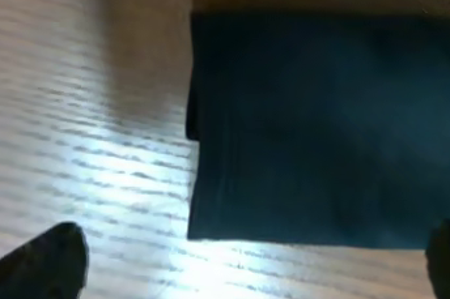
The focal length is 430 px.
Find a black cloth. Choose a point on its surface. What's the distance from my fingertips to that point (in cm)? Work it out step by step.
Where the fingertips would meet: at (254, 243), depth ≈ 9.5 cm
Black cloth: at (381, 125), depth ≈ 15.3 cm
Ahead = object depth − fingertip depth = 15.3 − 9.5 = 5.8 cm
Right of the fingertips ≈ 4.5 cm
Down from the fingertips ≈ -2.2 cm
Distance = √(ahead² + right² + down²) = √(5.8² + 4.5² + (-2.2)²) = 7.7 cm
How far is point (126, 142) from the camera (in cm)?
15.0
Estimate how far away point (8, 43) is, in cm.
13.7
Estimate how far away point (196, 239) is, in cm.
15.1
